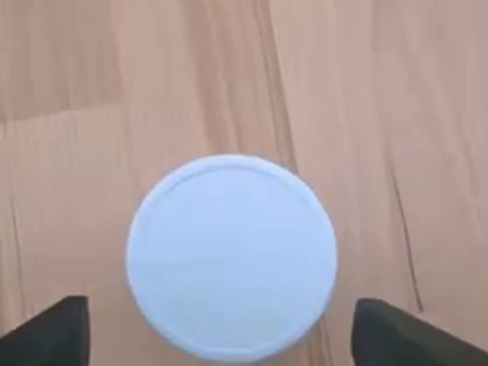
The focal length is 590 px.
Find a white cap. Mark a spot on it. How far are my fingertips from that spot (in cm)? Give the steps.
Where the fingertips would meet: pixel (222, 337), depth ≈ 10.9 cm
White cap: pixel (231, 247), depth ≈ 9.9 cm
Forward = object depth − fingertip depth = 9.9 − 10.9 = -1.0 cm
Right of the fingertips ≈ 0.1 cm
Down from the fingertips ≈ -1.7 cm
Distance = √(forward² + right² + down²) = √((-1.0)² + 0.1² + (-1.7)²) = 2.0 cm
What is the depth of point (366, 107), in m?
0.170
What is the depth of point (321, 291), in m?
0.097
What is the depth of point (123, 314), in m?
0.172
